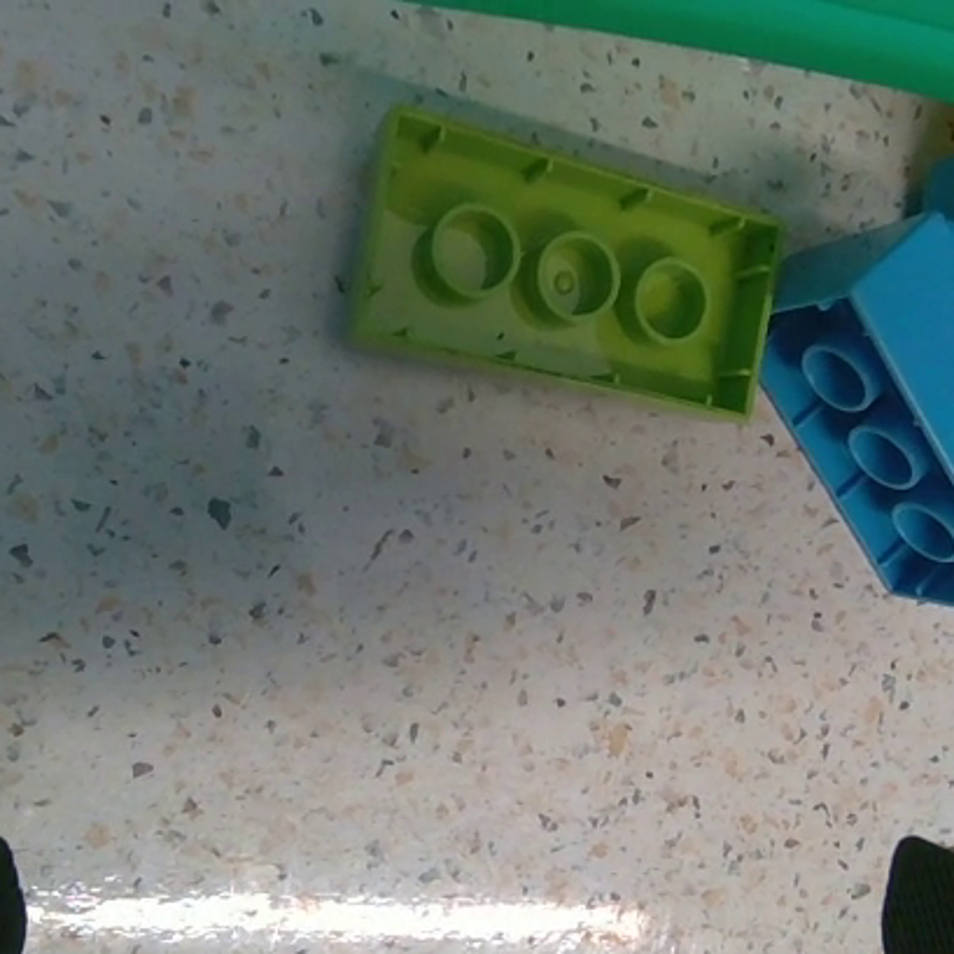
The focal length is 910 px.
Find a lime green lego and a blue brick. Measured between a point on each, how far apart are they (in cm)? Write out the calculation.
Lime green lego: at (525, 257), depth ≈ 13.4 cm
Blue brick: at (894, 379), depth ≈ 12.9 cm
Gap in the image plane ≈ 5.5 cm
Depth gap = 13.4 - 12.9 = 0.5 cm
Total distance = sqrt(gap in the image plane^2 + depth gap^2) = sqrt(5.5^2 + 0.5^2) = 5.5 cm
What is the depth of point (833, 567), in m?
0.17
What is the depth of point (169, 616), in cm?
13.3
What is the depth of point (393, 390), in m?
0.14
